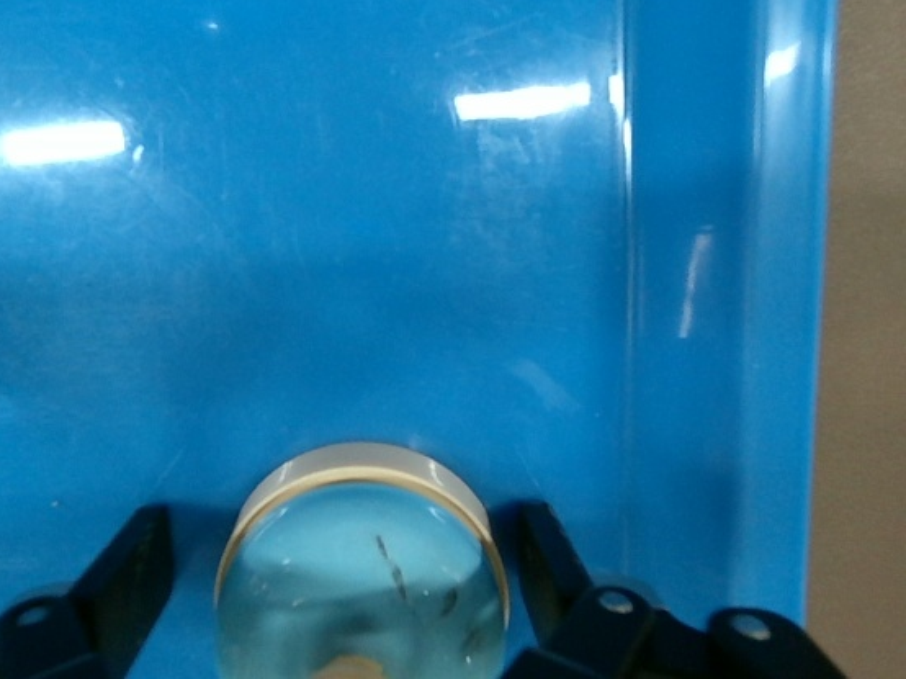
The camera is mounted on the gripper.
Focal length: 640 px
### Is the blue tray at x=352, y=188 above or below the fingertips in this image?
Above

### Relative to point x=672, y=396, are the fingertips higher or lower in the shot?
Lower

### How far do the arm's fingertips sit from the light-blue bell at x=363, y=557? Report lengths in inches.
Around 1.9in

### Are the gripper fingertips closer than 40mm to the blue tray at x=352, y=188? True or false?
False

